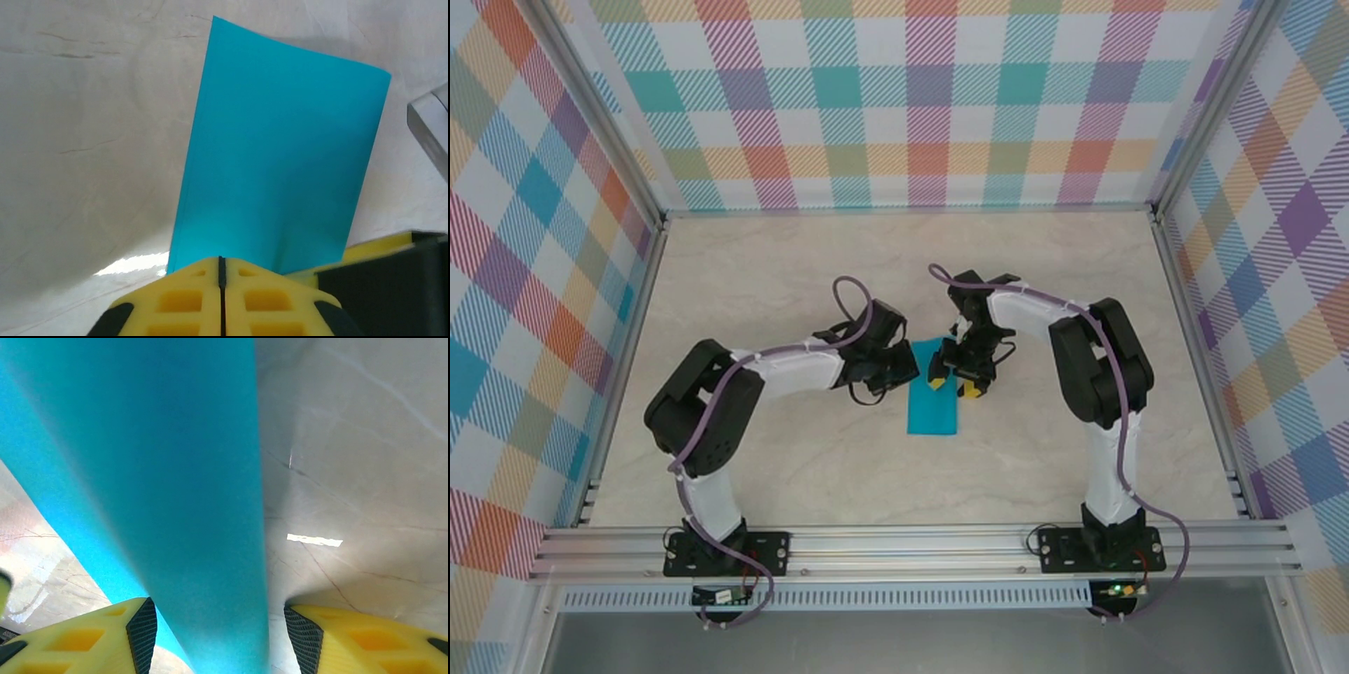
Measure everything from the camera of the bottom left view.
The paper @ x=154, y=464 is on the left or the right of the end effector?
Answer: left
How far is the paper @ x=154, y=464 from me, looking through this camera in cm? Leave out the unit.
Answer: 5.9
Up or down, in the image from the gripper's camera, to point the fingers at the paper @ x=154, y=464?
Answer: up
